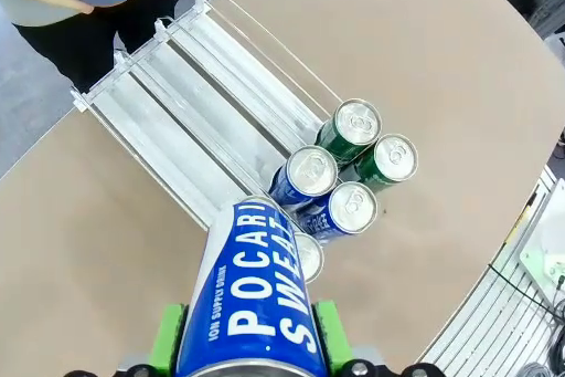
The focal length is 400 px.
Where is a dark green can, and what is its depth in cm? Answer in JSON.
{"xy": [352, 129], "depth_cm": 39.7}
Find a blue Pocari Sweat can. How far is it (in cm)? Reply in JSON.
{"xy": [252, 373], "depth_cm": 9.8}
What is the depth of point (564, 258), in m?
0.640
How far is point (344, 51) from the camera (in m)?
0.569
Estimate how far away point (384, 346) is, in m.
0.505
